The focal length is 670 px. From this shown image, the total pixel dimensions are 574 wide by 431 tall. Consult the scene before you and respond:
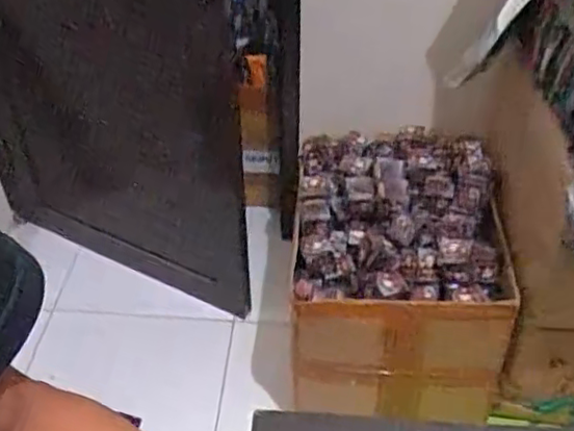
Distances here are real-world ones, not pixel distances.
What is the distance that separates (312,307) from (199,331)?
0.58 metres

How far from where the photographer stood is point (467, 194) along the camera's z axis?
4.784 ft

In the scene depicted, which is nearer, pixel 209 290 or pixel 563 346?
pixel 563 346

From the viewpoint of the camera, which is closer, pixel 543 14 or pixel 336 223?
pixel 543 14

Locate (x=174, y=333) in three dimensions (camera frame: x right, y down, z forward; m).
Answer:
(-0.307, 0.321, 1.812)

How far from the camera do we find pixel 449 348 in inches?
52.69

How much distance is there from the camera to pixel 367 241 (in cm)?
142.5

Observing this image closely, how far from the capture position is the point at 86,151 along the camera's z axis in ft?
6.28

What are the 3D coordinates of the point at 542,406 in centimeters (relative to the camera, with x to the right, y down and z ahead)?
(58.0, 43.3, 153.4)

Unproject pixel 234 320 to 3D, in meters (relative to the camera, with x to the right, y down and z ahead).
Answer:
(-0.141, 0.281, 1.794)

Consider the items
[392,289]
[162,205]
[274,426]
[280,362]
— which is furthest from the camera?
[162,205]

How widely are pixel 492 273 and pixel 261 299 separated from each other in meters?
0.93

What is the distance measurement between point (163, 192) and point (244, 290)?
36.6 centimetres

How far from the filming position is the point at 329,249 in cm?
137.8

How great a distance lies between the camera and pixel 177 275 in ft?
6.38

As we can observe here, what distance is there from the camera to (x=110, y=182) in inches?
76.21

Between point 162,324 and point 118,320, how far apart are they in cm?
13.3

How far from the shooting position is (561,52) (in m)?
1.15

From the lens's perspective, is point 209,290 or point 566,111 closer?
point 566,111

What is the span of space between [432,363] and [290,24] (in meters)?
0.90

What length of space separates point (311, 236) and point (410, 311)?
25.4 centimetres

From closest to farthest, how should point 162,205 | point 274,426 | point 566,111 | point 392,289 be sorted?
point 274,426, point 566,111, point 392,289, point 162,205

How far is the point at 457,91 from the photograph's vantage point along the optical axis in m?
1.52
